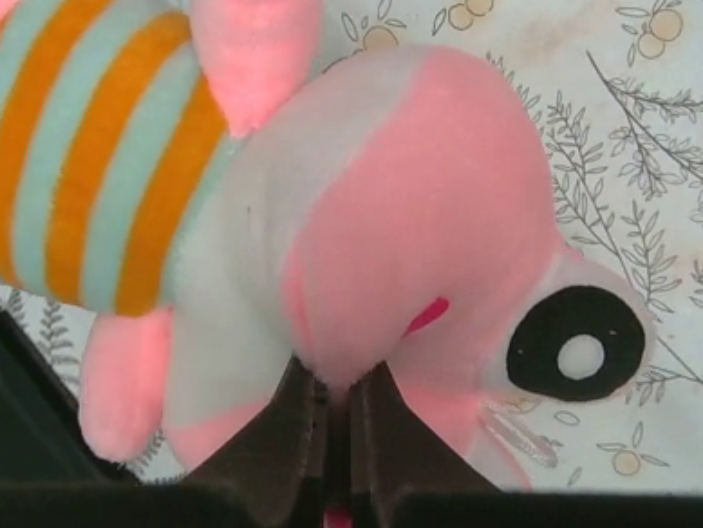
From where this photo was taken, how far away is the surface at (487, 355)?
That's 145 millimetres.

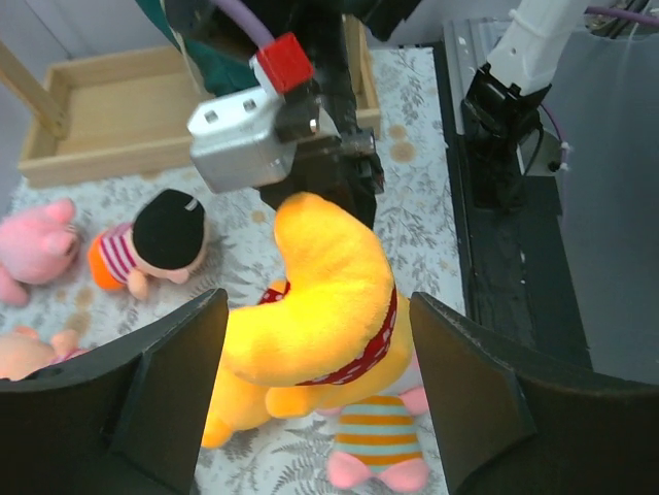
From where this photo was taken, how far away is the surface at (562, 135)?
That's 601 millimetres.

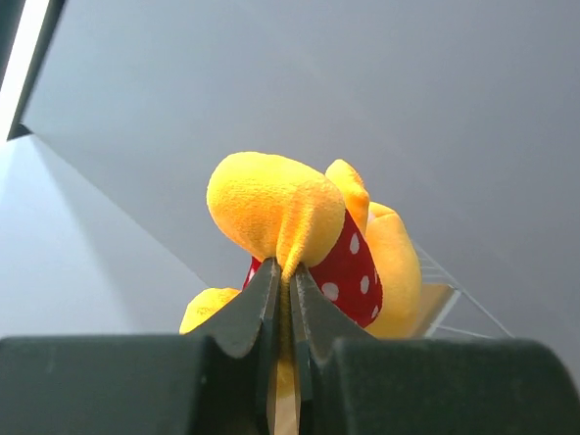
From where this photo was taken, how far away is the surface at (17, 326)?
That's 436 millimetres.

